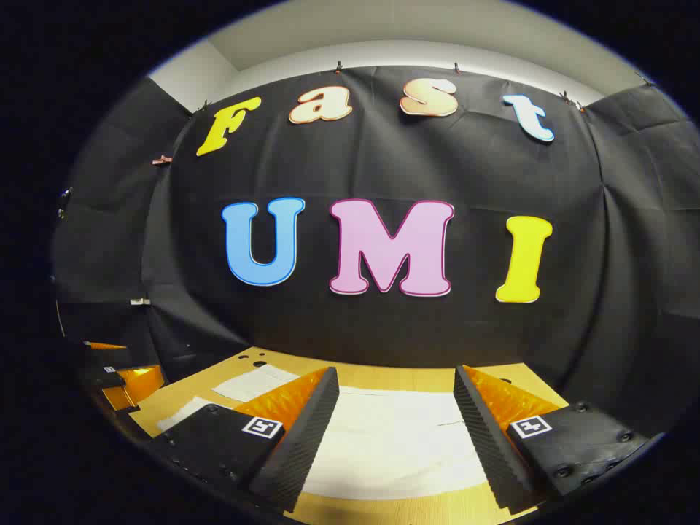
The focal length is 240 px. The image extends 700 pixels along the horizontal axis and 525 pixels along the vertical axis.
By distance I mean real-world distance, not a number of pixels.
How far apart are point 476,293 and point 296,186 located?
0.66 metres

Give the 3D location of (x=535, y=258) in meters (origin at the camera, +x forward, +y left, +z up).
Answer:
(0.538, -0.548, 0.018)

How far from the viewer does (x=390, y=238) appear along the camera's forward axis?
2.100ft

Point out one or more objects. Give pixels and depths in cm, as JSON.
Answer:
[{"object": "white cloth", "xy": [394, 437], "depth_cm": 35.3}]

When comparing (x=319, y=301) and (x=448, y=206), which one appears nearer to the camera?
(x=448, y=206)

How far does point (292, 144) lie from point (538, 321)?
3.462 feet

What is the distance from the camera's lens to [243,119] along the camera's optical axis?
0.68 meters

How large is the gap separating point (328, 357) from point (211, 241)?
64.4cm

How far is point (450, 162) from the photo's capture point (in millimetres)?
577

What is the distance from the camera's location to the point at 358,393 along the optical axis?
1.793ft

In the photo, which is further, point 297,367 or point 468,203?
point 297,367

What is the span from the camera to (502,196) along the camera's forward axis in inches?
21.64

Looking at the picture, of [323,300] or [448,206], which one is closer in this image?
[448,206]

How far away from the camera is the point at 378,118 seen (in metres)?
0.61

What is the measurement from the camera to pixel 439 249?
24.09 inches

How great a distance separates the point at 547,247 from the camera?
20.72 inches

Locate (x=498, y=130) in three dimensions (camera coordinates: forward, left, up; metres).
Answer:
(0.522, -0.442, 0.492)

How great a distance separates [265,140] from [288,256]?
1.529 feet
